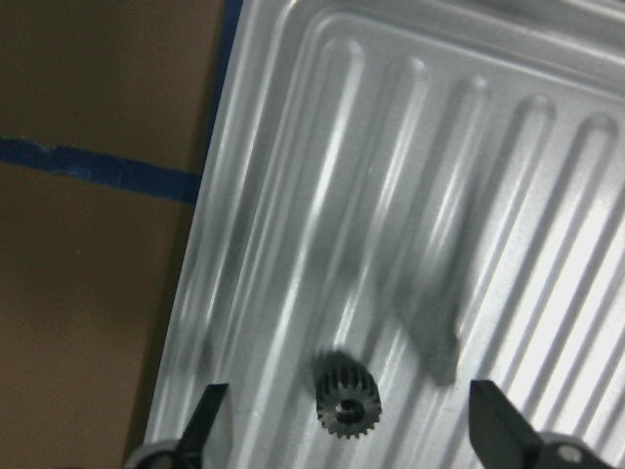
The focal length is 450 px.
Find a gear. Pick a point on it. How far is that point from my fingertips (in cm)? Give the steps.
Where the fingertips would meet: pixel (347, 398), depth: about 16.0 cm
Gear: pixel (348, 398), depth: about 14.7 cm
Ahead = object depth - fingertip depth = 14.7 - 16.0 = -1.3 cm
Right of the fingertips: about -0.1 cm
Down from the fingertips: about -0.5 cm
Distance = sqrt(ahead^2 + right^2 + down^2) = sqrt((-1.3)^2 + (-0.1)^2 + (-0.5)^2) = 1.4 cm
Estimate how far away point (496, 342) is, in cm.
15.4
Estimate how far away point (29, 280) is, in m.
0.16
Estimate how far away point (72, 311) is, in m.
0.16
